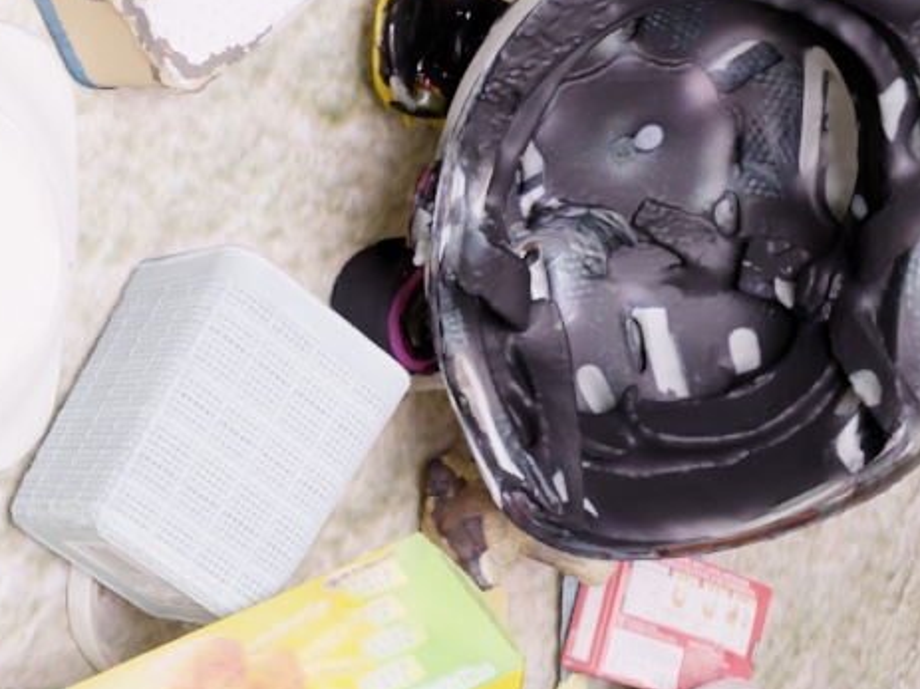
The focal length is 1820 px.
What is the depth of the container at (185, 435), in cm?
65.8
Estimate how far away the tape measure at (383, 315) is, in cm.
78.6
